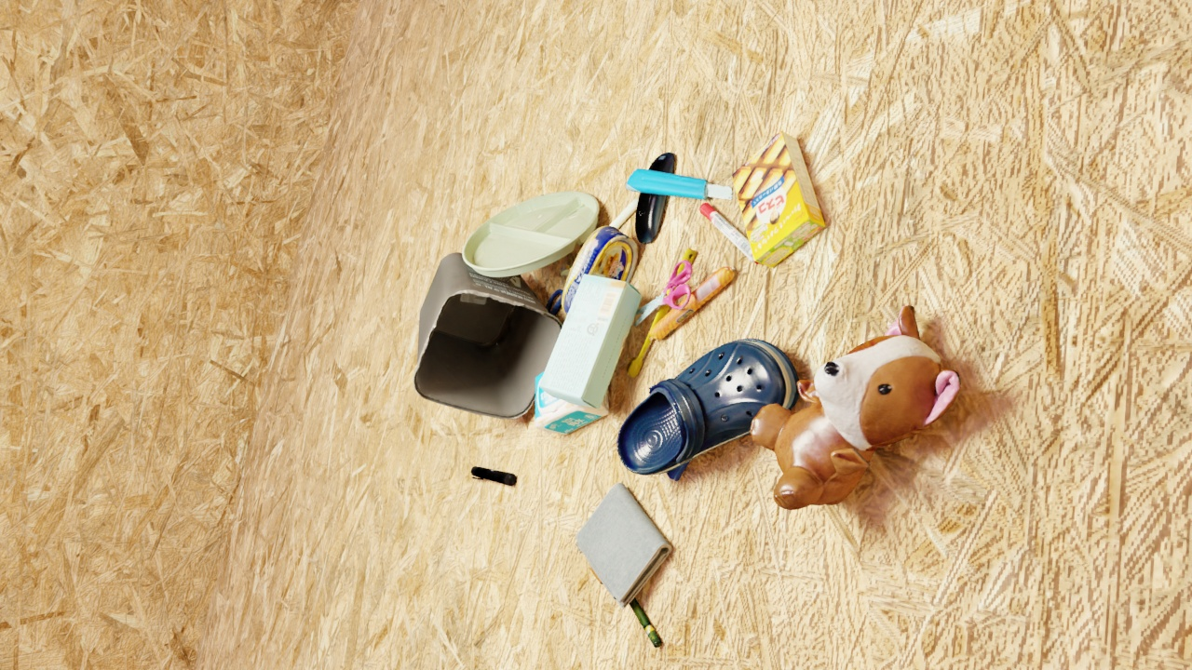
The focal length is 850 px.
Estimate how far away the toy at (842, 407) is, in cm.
79.0
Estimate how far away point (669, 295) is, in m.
1.12
